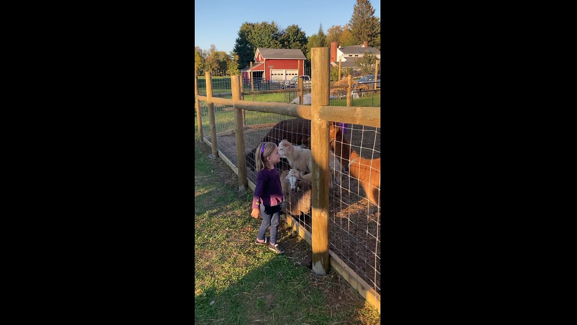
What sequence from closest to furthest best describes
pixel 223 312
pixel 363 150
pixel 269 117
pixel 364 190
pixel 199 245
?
pixel 223 312, pixel 199 245, pixel 364 190, pixel 363 150, pixel 269 117

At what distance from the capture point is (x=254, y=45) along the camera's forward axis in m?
68.5

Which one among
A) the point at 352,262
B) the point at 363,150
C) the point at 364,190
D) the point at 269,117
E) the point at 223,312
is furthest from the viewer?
the point at 269,117

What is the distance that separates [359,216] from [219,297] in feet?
8.01

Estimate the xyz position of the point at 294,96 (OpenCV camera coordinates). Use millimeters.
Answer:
(307, -3146, 15463)

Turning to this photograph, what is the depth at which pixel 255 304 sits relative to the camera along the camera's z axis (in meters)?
3.01

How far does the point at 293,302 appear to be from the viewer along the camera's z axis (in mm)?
2997

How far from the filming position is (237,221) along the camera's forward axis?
481cm

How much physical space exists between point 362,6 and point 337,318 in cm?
7648

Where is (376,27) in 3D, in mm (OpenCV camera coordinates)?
(17605, -26911, 64763)

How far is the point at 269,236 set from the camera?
4.37m

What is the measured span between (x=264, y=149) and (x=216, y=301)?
1.77 metres

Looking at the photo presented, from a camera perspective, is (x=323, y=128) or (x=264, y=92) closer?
(x=323, y=128)

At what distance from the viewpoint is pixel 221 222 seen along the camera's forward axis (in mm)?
4779

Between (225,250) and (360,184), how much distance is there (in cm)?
265

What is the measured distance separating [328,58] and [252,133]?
23.7ft

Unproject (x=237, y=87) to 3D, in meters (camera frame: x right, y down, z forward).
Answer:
(-0.91, -1.33, 5.76)

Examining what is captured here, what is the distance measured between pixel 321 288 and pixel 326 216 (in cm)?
70

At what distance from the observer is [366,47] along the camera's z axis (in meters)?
47.4

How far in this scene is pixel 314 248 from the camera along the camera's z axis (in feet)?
11.2

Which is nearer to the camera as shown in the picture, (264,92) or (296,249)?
(296,249)

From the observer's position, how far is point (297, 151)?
17.6ft

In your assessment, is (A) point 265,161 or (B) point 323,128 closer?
(B) point 323,128
